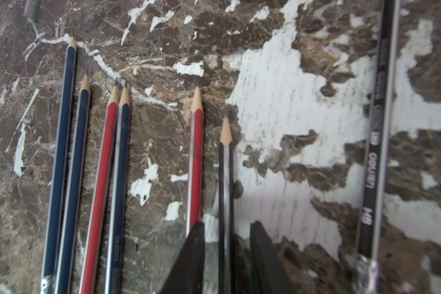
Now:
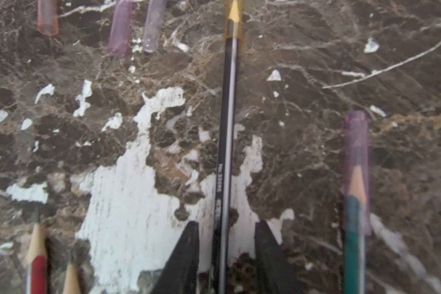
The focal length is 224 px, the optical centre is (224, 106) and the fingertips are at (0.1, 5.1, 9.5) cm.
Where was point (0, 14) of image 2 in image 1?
out of view
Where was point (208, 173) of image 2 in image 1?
[360, 55]
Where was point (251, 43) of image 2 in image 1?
out of view
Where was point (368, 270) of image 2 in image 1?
out of view
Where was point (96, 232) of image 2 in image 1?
[243, 100]
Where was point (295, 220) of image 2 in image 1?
out of view
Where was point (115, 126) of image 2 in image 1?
[262, 17]
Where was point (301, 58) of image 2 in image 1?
out of view
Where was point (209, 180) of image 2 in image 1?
[361, 62]
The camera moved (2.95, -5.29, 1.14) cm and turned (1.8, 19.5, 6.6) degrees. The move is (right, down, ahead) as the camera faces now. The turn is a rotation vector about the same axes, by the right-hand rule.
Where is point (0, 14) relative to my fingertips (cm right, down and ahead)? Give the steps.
Match in image 1: out of view, so can't triangulate
Estimated depth ≈ 14.7 cm
Right of the camera ≈ -14.8 cm
Down from the camera ≈ -5.6 cm
Offset = (right, down, depth) - fingertips = (-14.8, -5.6, 14.7) - (0.1, 5.1, 9.5) = (-14.9, -10.7, 5.2) cm
If I closed now, would that point be between the fingertips? no
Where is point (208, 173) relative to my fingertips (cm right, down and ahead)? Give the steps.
Match in image 1: (360, 55)
Lens distortion: small
With the camera's turn undone = (360, 55) rotated by (-1.8, -19.5, -6.6) degrees = (265, 59)
Disparity in y = 59 - 173 = -114 px
Pixels from centre = 59 - 106 = -47 px
Depth = (focal length · move down - pixels from centre · move ahead) / disparity = (224 · (-5.29) - (-47) · 1.14) / (-114) = (-1184.96 - (-53.58)) / (-114) = -1131.38 / (-114) = 9.9 cm
Right of the camera ≈ -0.7 cm
Down from the camera ≈ 2.7 cm
Offset = (right, down, depth) - fingertips = (-0.7, 2.7, 9.9) - (0.1, 5.1, 9.5) = (-0.8, -2.4, 0.4) cm
If I closed now, would that point be between the fingertips? no
